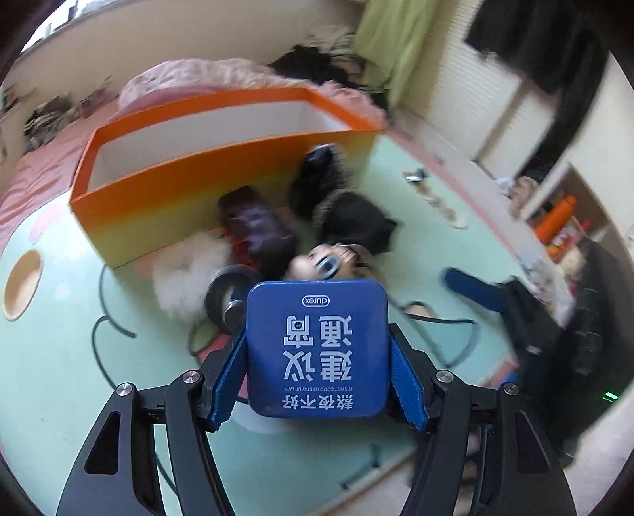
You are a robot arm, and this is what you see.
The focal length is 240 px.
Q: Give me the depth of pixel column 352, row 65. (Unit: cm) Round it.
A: 93 cm, roughly.
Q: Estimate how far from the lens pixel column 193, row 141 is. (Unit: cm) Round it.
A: It's roughly 21 cm from the lens.
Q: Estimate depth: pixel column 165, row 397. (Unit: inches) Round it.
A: Close to 2 in.
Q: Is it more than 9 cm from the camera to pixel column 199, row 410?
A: No
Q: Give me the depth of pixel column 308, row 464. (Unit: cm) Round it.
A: It's roughly 10 cm from the lens.
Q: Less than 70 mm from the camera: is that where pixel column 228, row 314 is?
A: No
